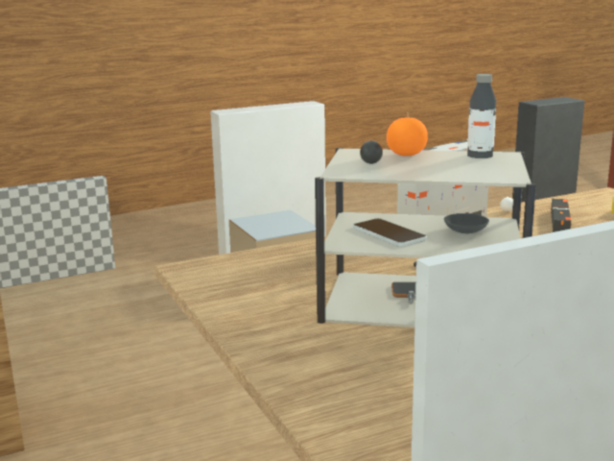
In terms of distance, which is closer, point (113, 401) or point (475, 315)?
point (475, 315)

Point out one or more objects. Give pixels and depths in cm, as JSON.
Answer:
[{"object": "bottle", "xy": [482, 119], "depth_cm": 149.4}, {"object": "ball", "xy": [371, 152], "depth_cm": 146.6}]

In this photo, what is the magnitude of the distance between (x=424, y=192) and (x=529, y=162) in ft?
6.214

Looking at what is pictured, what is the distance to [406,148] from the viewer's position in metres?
1.515

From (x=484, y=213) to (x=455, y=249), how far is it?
0.654 meters

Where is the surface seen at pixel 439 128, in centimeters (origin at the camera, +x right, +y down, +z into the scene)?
(102.8, -79.0, 597.2)

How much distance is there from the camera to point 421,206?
1891mm

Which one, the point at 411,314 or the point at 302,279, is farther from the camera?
the point at 302,279

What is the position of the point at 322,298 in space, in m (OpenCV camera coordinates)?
(0.030, 0.128, 1.463)

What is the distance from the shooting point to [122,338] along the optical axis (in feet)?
10.397

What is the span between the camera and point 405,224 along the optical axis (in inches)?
62.36

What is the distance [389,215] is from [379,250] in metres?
0.219

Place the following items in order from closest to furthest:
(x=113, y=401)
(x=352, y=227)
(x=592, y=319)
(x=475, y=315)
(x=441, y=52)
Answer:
(x=475, y=315), (x=592, y=319), (x=352, y=227), (x=113, y=401), (x=441, y=52)

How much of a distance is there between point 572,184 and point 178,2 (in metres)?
2.541

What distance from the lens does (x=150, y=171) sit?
4.862 m

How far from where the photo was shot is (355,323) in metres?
1.475

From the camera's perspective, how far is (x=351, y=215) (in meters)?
1.648

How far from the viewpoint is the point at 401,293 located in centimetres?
157.7
